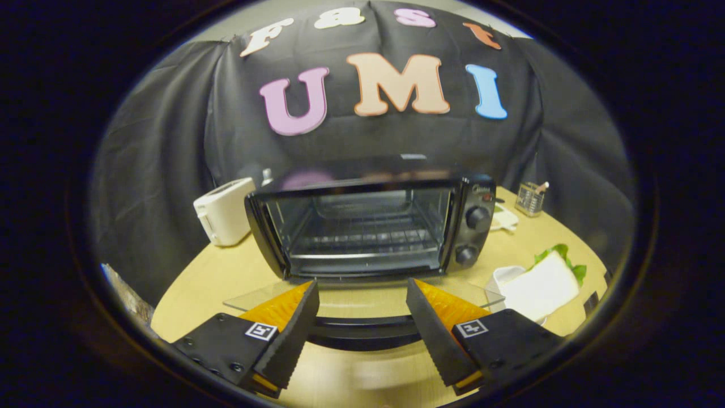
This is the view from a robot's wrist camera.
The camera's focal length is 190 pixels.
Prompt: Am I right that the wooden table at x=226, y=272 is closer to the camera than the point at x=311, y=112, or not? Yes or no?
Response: Yes.

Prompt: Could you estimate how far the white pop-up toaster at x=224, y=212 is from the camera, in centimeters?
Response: 39.3 cm.

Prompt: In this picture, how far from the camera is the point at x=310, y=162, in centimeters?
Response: 68.6 cm.

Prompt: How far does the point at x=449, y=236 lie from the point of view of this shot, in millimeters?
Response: 244 mm.

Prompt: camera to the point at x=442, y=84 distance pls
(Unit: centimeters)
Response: 49.7 cm.

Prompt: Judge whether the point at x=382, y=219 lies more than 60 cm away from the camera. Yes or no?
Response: No.

